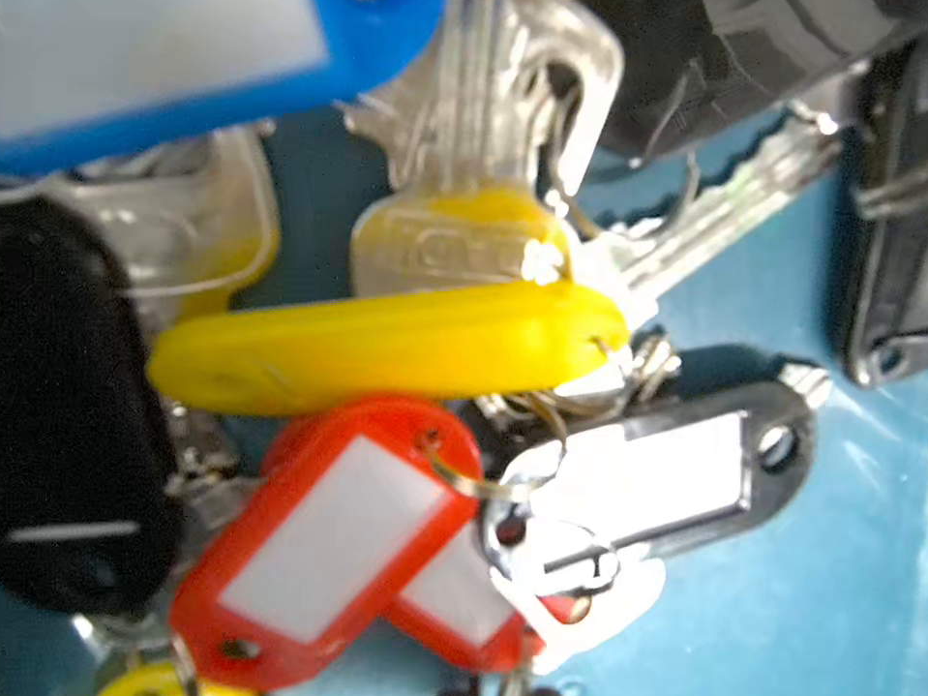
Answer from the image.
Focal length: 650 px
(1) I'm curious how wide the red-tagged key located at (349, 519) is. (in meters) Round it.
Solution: 0.02 m
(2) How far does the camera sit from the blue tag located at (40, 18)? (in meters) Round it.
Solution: 0.05 m
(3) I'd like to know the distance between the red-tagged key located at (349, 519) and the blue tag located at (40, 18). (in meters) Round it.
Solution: 0.05 m
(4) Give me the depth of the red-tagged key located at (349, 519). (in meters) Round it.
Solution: 0.08 m
